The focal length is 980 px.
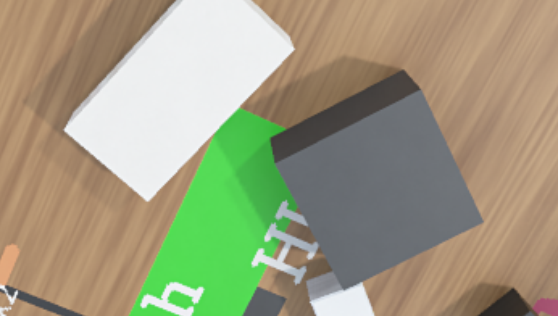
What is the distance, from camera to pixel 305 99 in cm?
35.8

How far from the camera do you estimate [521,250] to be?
1.249ft

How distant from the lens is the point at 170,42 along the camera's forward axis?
0.324 meters

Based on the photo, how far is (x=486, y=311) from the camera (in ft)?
1.264

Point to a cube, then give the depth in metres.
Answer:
(341, 308), 0.361 metres

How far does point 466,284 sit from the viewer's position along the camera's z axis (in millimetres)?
383

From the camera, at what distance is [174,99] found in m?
0.329

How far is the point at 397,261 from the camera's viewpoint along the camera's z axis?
0.344 metres

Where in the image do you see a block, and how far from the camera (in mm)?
(179,83), 328 mm
